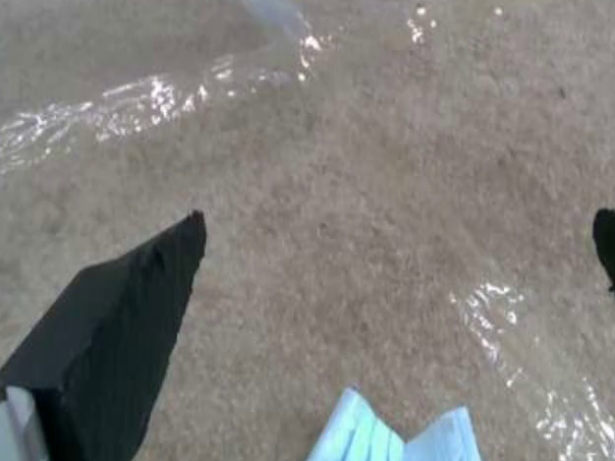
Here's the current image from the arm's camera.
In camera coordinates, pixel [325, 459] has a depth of 195 millimetres.
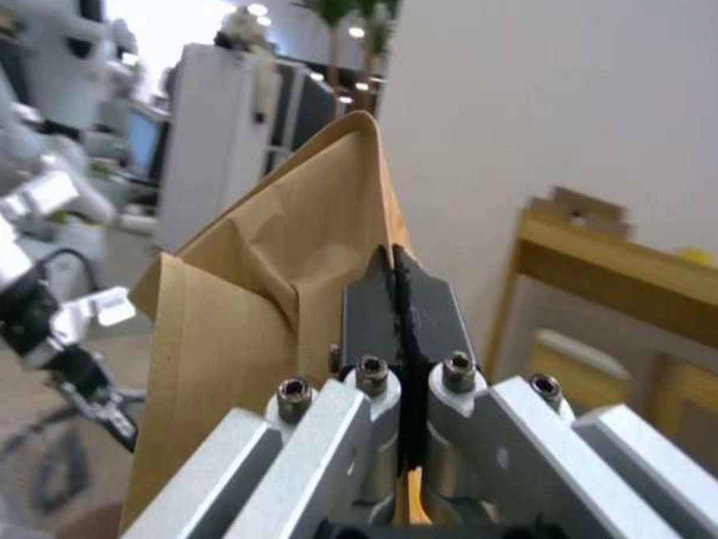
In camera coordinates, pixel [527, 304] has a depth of 2109 millimetres.
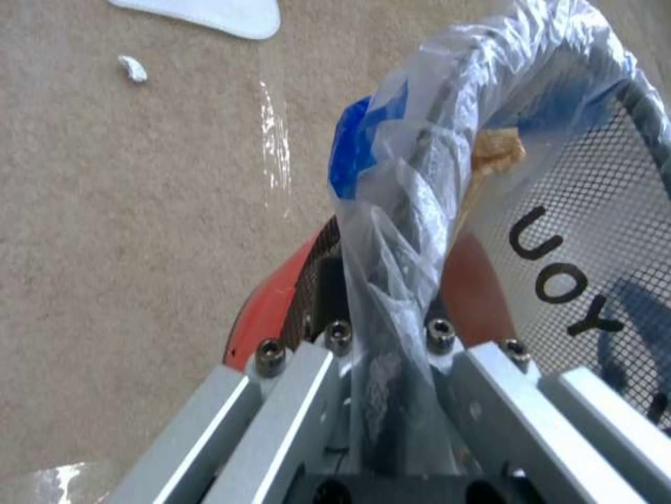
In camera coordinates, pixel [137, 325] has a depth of 383 millimetres.
